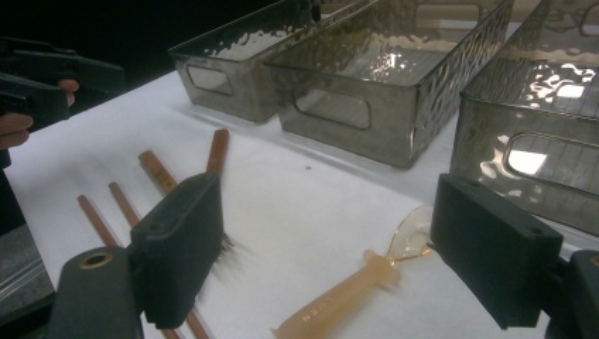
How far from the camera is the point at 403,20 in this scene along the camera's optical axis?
440 mm

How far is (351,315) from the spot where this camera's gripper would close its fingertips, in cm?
10.1

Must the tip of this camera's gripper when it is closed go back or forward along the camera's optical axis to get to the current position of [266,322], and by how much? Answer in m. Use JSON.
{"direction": "forward", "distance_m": 0.067}

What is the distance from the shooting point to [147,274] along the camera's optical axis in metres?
0.065

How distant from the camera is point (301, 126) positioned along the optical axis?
311mm

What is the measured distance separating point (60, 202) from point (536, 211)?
1.336 ft

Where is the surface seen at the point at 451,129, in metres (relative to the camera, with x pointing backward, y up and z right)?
(-0.290, 0.038, 0.144)

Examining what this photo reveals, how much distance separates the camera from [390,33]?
1.499 feet

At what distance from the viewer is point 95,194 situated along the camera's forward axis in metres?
0.306

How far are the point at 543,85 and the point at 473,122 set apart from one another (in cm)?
21.4

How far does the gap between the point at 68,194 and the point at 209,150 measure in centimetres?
14.9

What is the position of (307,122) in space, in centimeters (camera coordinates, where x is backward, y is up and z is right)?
(-30.2, 4.7, 0.8)

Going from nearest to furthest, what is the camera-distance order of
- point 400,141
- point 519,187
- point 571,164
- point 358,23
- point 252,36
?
point 571,164 → point 519,187 → point 400,141 → point 358,23 → point 252,36

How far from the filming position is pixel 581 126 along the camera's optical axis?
15.6cm

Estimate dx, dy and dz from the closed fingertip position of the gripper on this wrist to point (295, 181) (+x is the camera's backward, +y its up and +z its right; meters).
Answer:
(-0.160, -0.004, -0.012)

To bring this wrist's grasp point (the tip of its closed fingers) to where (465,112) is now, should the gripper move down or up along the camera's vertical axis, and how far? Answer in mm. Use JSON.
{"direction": "up", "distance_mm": 43}

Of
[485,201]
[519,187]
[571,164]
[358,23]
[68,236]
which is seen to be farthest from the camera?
[358,23]

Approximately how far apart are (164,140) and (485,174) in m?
0.332

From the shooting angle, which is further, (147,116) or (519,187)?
(147,116)

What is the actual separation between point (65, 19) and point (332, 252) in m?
0.589

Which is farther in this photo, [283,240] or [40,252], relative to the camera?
[40,252]

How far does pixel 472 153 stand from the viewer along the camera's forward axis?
0.674ft

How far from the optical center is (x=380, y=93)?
0.226 metres

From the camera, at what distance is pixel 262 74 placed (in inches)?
12.91

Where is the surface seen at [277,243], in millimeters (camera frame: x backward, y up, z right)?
(-223, -54, -16)

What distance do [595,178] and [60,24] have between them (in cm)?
69.5

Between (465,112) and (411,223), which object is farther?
(411,223)
